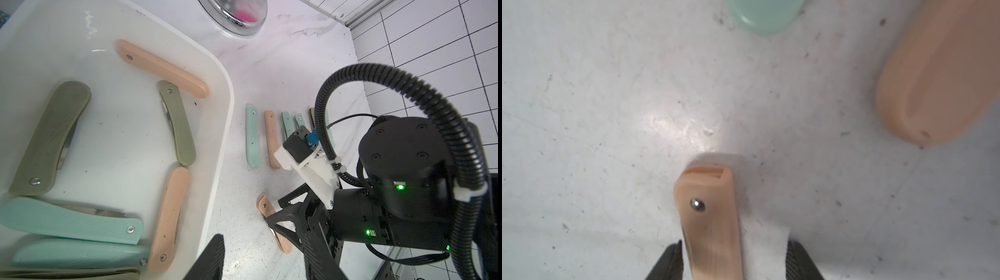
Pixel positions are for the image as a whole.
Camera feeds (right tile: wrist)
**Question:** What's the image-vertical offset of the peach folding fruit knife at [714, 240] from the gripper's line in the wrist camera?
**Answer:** 0.4 inches up.

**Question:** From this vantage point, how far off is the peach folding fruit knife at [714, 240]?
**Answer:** 3.5 inches.

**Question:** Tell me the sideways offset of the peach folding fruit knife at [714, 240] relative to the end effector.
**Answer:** 0.3 inches to the left.

